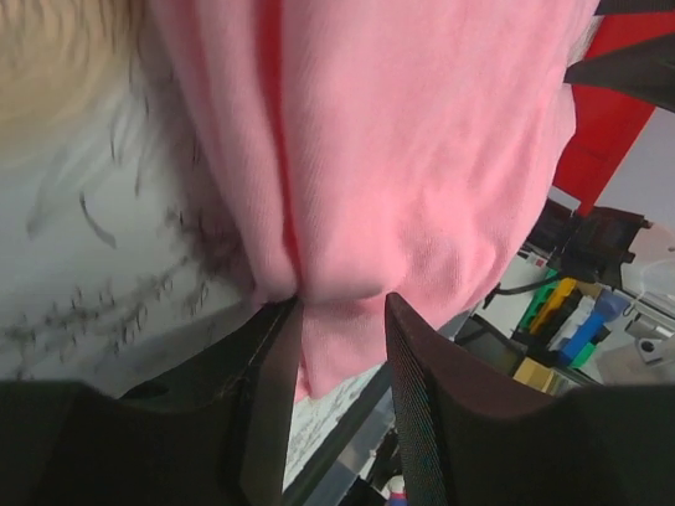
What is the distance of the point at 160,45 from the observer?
0.227ft

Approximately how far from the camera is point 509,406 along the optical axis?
0.128ft

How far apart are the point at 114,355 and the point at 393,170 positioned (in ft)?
0.244

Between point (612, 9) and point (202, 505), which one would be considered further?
point (612, 9)

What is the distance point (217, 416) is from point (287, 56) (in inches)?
2.24

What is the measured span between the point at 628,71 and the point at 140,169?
0.710ft

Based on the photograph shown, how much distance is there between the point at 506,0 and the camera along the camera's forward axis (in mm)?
115

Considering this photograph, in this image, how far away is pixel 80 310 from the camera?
0.084 metres

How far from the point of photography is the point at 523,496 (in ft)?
0.129

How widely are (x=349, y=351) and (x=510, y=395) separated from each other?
0.319 ft

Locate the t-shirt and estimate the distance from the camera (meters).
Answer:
(415, 124), 0.114 meters

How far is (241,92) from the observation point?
7.8cm

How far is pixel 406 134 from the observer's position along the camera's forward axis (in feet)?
0.374

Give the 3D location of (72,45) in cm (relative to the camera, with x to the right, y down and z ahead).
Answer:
(-3.2, -2.5, 5.9)

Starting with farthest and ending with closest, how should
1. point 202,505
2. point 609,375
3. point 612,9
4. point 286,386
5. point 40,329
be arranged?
point 609,375, point 612,9, point 286,386, point 40,329, point 202,505

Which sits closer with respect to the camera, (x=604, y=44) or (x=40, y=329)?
(x=40, y=329)

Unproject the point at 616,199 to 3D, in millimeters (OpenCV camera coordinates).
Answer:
(478, -92, 821)

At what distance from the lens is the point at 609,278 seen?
53.9 centimetres
